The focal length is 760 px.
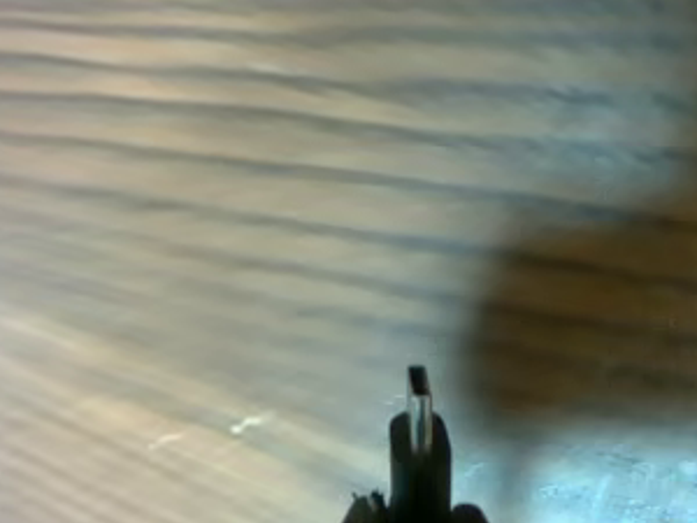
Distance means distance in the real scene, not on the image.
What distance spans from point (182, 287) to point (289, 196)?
1.07 inches

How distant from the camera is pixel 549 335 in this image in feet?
0.327

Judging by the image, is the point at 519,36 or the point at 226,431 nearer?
the point at 519,36

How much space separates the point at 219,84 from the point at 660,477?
3.26 inches

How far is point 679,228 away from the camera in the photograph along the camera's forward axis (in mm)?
88

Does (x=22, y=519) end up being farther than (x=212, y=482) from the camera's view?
Yes

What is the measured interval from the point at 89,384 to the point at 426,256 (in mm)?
74

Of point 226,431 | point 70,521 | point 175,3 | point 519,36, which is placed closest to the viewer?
point 519,36

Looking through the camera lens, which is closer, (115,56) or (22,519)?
(115,56)

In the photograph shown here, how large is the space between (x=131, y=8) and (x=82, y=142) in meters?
0.024

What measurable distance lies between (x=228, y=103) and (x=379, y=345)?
0.041m

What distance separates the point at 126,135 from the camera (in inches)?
4.82

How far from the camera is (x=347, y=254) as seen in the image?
110 millimetres

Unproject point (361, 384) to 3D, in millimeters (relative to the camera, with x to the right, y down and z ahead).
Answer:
(2, 19, 117)

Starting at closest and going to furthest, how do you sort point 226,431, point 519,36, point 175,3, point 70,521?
point 519,36, point 175,3, point 226,431, point 70,521

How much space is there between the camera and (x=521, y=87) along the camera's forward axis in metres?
0.091

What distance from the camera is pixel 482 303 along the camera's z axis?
0.337 ft

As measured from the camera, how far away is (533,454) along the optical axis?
10.6 centimetres

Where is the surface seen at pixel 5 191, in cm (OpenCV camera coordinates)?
(-5.9, -1.2, 13.8)

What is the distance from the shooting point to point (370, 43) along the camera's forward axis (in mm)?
99

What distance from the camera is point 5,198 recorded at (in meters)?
0.139

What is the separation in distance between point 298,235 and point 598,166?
1.78 inches

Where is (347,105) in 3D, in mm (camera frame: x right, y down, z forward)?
(0, -21, 103)
